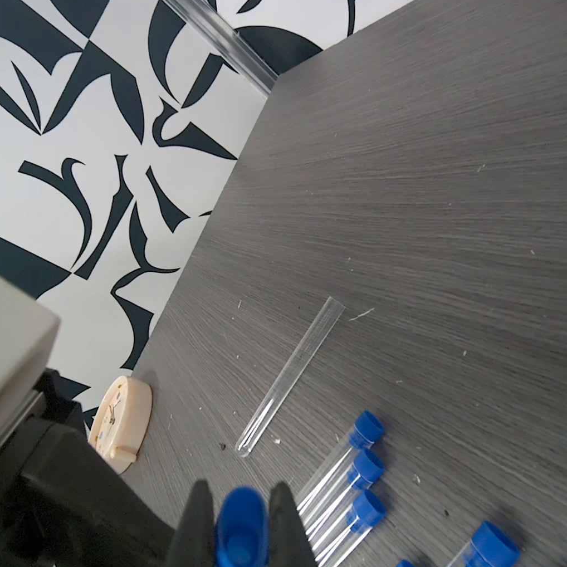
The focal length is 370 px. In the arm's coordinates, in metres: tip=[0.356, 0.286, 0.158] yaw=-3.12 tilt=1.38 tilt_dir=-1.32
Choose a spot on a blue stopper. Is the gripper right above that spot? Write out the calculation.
Blue stopper: at (242, 534)
Where the gripper would land: (257, 499)
Error right in the image ≈ 0.011 m (as if seen from straight overhead; perspective puts the point's pixel left of the landing spot)
Error up in the image ≈ -0.012 m
Image right, in the arm's axes = (cos(yaw), sin(yaw)) = (cos(-3.12), sin(-3.12)) = (-1.000, -0.022)
Image up, in the arm's axes = (-sin(yaw), cos(yaw)) = (0.022, -1.000)
Move = error right · image right + error up · image up = 0.011 · (-1.000, -0.022) + (-0.012) · (0.022, -1.000) = (-0.011, 0.012) m
Target = tip + move = (0.356, 0.286) + (-0.011, 0.012) = (0.345, 0.298) m
Length of the move = √((-0.011)² + 0.012²) = 0.016 m
Lined up (within 0.02 m)? 0.016 < 0.02, so yes
